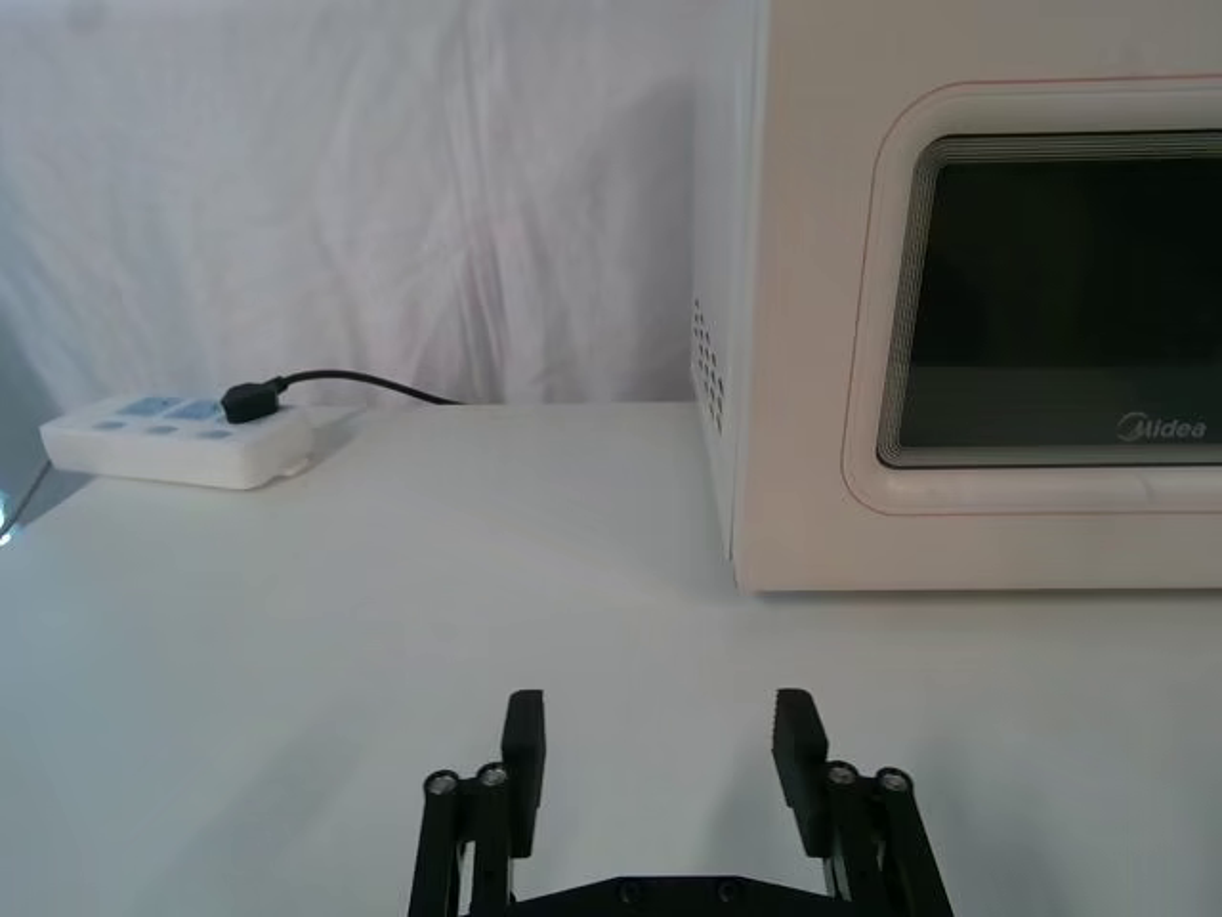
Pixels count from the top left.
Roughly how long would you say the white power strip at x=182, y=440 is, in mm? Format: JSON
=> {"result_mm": 181}
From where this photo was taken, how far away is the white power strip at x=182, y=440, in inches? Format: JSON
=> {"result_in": 18.5}
